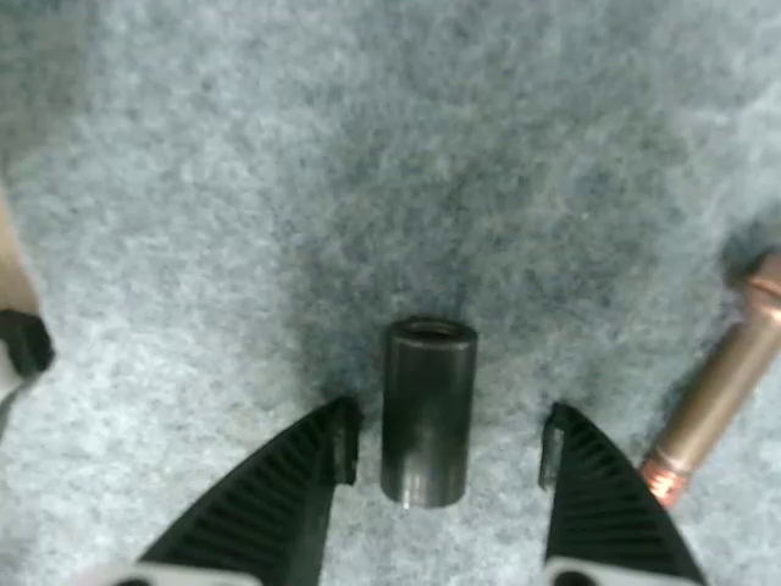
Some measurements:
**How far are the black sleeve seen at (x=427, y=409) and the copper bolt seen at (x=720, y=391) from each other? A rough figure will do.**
roughly 64 mm

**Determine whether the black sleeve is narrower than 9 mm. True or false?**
false

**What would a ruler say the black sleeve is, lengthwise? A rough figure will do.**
roughly 43 mm

